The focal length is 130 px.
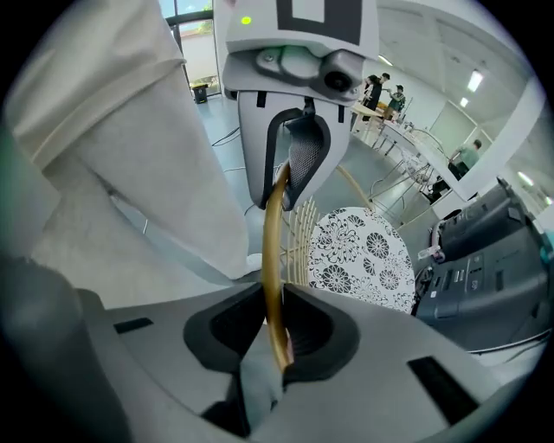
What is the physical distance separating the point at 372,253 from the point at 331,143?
420 millimetres

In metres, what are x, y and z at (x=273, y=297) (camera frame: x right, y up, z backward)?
(-0.002, -0.062, -0.096)

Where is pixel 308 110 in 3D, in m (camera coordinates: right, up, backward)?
(0.027, 0.095, -0.092)

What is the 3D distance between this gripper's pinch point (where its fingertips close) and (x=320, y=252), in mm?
271

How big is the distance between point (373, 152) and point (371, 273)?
7.685 ft

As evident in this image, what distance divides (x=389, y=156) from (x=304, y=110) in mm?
2675

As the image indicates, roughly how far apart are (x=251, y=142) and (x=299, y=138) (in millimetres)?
63

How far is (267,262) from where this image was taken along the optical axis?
4.15 inches

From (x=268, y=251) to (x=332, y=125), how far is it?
0.125 m

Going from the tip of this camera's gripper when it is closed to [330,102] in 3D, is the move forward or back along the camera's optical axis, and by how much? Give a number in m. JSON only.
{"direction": "back", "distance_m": 0.021}

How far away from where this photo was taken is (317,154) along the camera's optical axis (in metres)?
0.112

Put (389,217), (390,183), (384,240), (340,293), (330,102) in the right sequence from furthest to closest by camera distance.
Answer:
(390,183) → (389,217) → (384,240) → (340,293) → (330,102)

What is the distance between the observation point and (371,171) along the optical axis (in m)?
1.461

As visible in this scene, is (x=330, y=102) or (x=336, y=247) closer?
(x=330, y=102)

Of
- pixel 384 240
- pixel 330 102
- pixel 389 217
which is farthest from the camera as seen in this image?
pixel 389 217

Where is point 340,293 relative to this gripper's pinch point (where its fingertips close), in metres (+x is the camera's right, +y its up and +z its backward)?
(0.168, -0.133, -0.180)

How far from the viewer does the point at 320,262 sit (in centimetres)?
32.8

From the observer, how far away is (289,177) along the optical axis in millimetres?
134

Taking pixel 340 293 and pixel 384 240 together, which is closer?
pixel 340 293

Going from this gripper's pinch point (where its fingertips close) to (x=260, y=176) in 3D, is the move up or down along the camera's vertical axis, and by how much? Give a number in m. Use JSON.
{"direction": "up", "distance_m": 0.091}

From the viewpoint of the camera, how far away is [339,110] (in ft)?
0.297

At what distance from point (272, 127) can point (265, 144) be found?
1.5 cm

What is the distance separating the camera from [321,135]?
102mm

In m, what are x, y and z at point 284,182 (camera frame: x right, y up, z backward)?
(0.008, 0.039, -0.132)

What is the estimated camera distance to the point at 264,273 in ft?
0.337

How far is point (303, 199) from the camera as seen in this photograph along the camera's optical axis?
0.131 m
